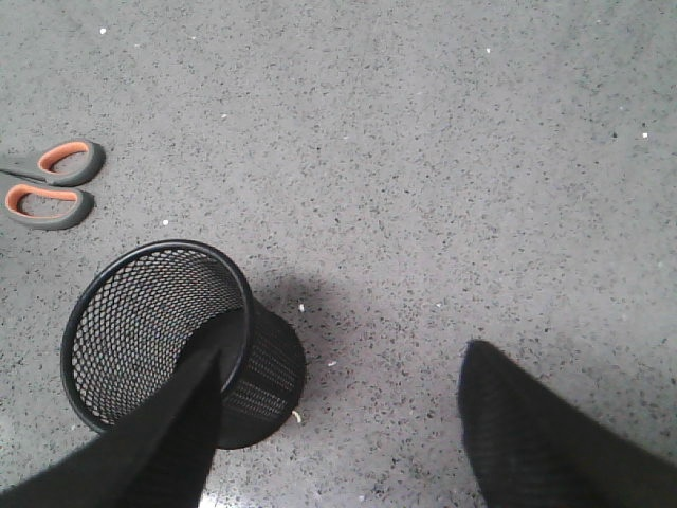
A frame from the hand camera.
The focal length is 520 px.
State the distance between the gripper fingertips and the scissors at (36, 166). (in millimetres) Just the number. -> 398
